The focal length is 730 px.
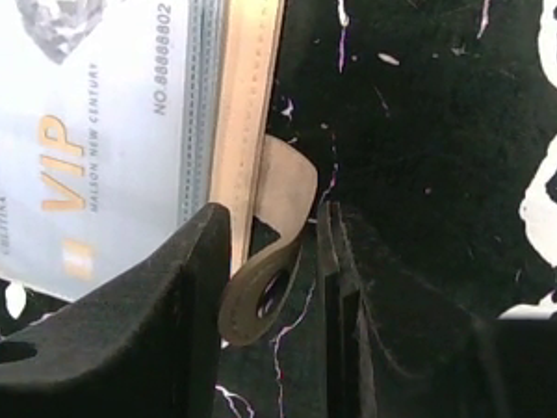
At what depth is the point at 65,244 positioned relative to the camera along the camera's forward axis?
187 millimetres

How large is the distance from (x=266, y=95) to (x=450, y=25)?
0.136 feet

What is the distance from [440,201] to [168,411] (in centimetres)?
9.4

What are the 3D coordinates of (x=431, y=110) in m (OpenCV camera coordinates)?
(0.032, -0.021, 0.151)

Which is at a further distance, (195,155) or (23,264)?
(23,264)

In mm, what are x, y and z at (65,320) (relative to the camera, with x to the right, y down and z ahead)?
(-24, 13, 87)

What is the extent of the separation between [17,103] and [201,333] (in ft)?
0.289

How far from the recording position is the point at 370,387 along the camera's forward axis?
0.212 feet

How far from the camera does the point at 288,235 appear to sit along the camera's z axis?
16.3cm

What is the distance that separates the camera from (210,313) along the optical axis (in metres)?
0.123

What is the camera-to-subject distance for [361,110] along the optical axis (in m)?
0.155

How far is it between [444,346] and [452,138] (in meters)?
0.086

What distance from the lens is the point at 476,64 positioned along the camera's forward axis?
0.469 ft

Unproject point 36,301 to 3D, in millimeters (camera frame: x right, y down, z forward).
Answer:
(-69, 26, 214)

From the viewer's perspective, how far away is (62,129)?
16.9 cm

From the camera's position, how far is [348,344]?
8.7 cm

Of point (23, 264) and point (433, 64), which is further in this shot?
point (23, 264)

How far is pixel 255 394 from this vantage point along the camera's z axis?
0.207 metres

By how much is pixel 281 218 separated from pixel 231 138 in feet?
0.073

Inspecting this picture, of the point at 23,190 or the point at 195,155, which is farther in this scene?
the point at 23,190

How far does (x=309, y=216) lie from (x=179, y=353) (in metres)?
0.080
